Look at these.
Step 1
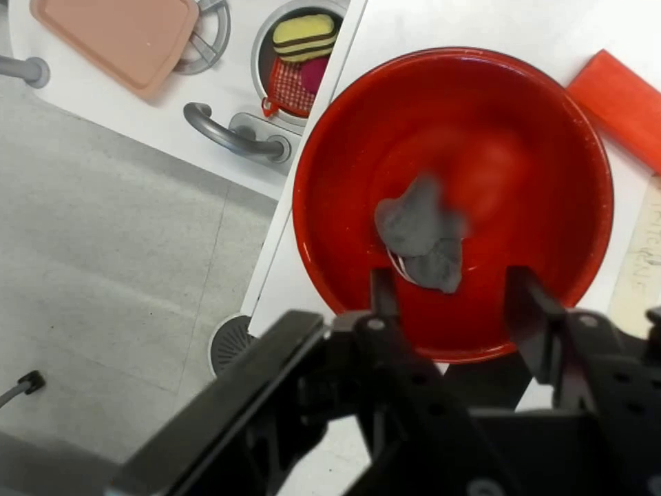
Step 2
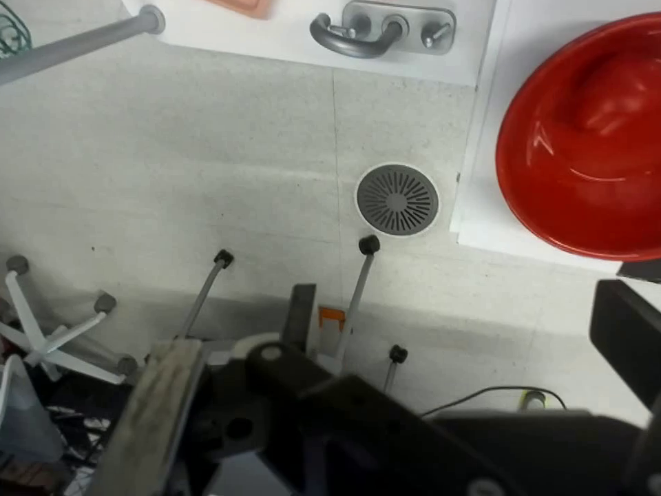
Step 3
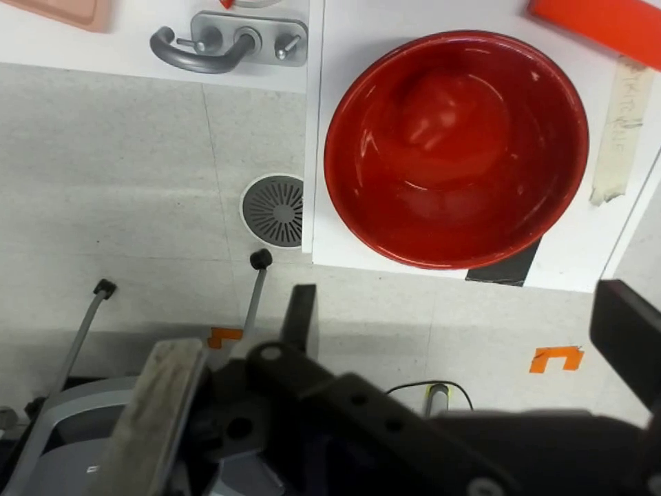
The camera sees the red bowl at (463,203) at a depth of 14.2 in.
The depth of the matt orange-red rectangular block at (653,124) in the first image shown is 10.1 in.
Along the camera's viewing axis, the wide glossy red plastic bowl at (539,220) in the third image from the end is 10.8 in out.
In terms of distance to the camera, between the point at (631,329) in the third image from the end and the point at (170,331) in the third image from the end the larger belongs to the point at (170,331) in the third image from the end.
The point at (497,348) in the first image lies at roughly 10.2 in from the camera.
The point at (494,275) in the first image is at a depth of 11.2 in.
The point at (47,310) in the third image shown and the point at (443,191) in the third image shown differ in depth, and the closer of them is the point at (443,191) in the third image shown.
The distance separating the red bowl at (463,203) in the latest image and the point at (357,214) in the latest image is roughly 3.3 in.
